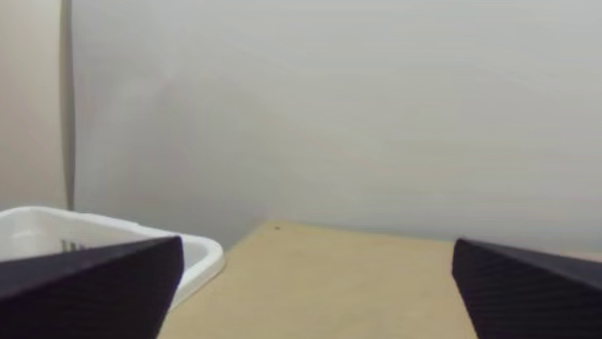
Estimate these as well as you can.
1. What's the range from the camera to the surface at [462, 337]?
0.296m
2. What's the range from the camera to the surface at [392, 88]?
0.542m
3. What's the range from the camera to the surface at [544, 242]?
0.534m
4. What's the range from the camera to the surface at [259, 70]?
0.581m
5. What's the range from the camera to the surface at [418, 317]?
0.324m
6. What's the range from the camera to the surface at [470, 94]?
0.518m
